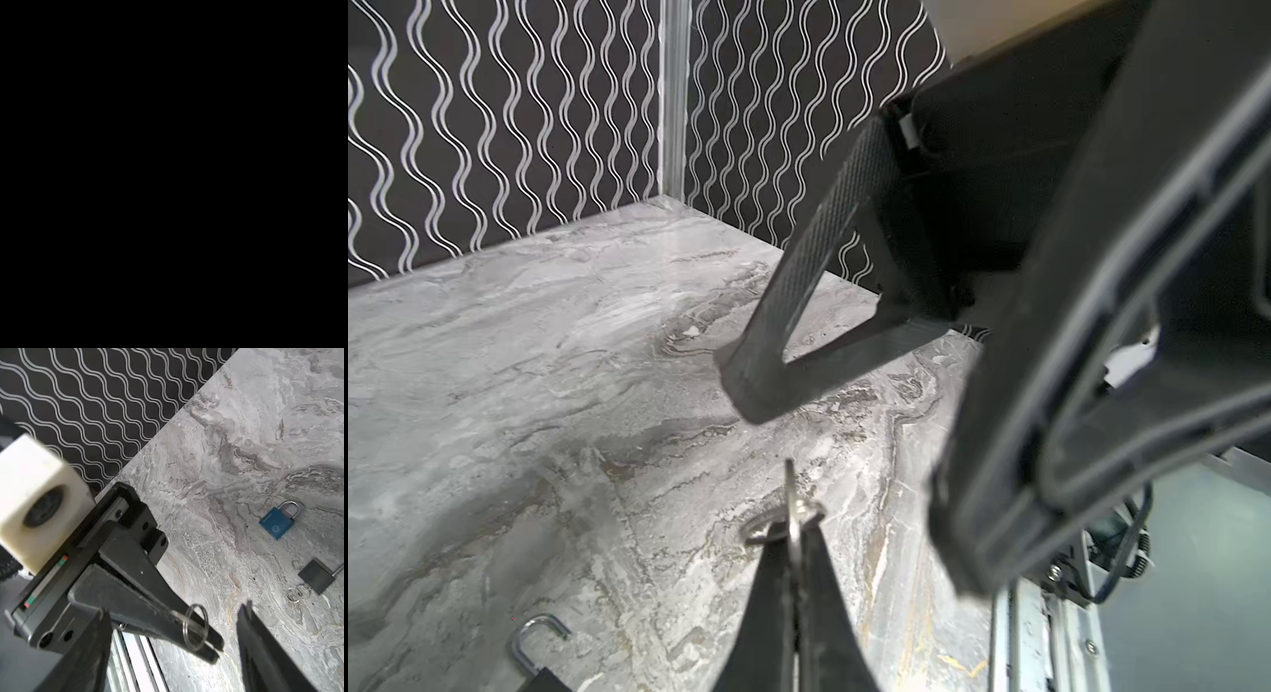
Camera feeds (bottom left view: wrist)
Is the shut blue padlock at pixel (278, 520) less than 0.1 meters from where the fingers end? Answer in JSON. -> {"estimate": false}
